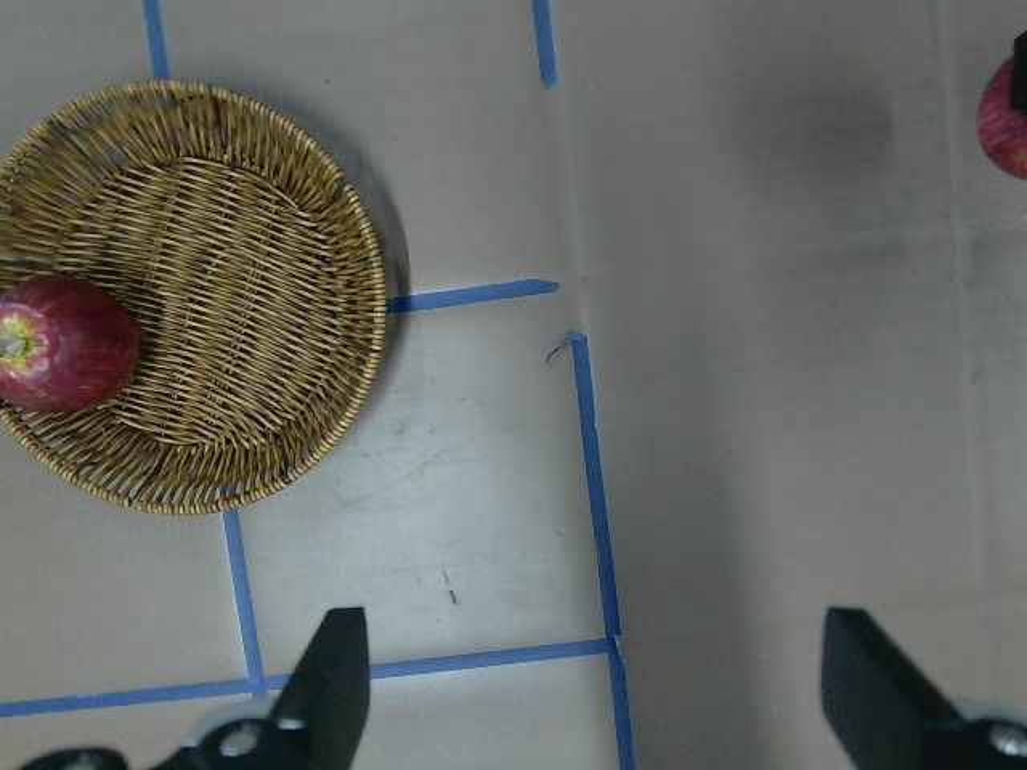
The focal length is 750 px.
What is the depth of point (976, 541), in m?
0.48
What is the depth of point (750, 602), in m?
0.49
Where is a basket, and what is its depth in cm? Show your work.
Pixel: (172, 193)
Opposite edges: (192, 84), (192, 514)
Size in the image = 514 − 84 = 430 px
True size ≈ 24.9 cm
Depth = focal length × true size / size in the image = 750 × 24.9 / 430 = 43.4 cm
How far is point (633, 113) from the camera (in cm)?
45.4
